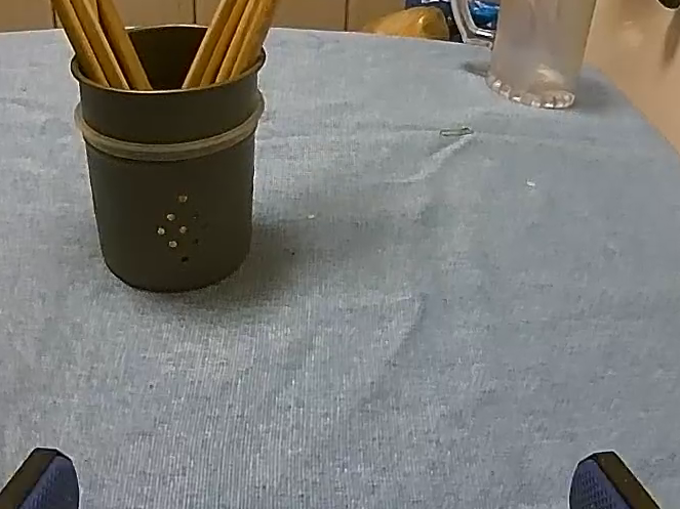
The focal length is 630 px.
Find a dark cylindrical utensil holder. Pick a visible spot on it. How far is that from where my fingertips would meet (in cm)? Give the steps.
Where the fingertips would meet: at (328, 451), depth ≈ 12.9 cm
Dark cylindrical utensil holder: at (172, 155), depth ≈ 23.4 cm
Forward = object depth − fingertip depth = 23.4 − 12.9 = 10.5 cm
Right of the fingertips ≈ -5.9 cm
Down from the fingertips ≈ -8.4 cm
Distance = √(forward² + right² + down²) = √(10.5² + (-5.9)² + (-8.4)²) = 14.7 cm
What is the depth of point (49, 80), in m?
0.46
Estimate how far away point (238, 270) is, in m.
0.30
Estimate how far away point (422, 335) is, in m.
0.27
